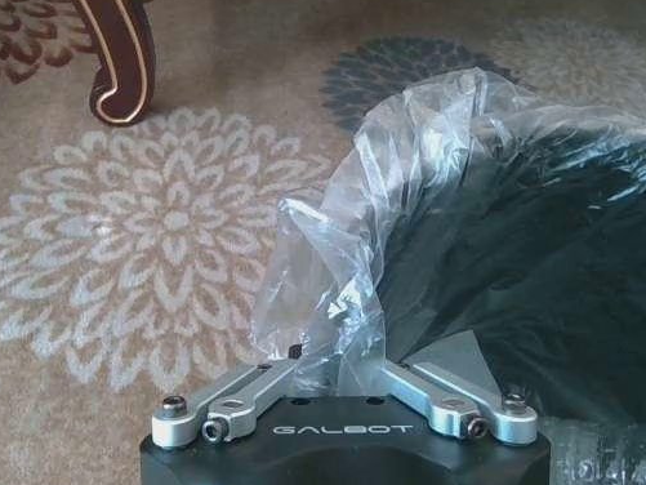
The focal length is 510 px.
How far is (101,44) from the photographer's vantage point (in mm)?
633

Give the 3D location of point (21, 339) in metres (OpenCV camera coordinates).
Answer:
(-0.312, 0.101, 0.511)

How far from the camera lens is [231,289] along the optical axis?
578 millimetres

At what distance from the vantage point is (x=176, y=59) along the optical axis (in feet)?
2.772

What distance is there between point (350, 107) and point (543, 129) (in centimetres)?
62.6

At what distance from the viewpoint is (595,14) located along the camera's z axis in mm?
1097

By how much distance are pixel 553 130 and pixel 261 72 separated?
70.8cm

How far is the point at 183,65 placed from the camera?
837mm

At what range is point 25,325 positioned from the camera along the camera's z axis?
20.47 inches

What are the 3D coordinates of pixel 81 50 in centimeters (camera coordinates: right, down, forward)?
(-40.7, -32.4, 83.3)

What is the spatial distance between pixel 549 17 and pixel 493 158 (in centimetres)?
105.2

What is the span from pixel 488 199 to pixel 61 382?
1.486ft

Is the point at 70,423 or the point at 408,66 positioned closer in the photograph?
the point at 70,423

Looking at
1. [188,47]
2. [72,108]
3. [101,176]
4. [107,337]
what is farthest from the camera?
[188,47]

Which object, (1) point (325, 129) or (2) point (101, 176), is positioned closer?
(2) point (101, 176)

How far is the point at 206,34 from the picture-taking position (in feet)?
2.963

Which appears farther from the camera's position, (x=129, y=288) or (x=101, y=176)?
(x=101, y=176)

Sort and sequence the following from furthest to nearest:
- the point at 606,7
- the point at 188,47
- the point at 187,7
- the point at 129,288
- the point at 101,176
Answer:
the point at 606,7, the point at 187,7, the point at 188,47, the point at 101,176, the point at 129,288

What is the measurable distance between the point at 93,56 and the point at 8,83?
0.140m

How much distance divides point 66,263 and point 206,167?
224mm

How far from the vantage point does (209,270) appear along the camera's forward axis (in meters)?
0.591

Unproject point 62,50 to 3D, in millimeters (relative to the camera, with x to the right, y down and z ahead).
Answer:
(-437, -322, 827)

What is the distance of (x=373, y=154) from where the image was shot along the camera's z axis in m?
0.192
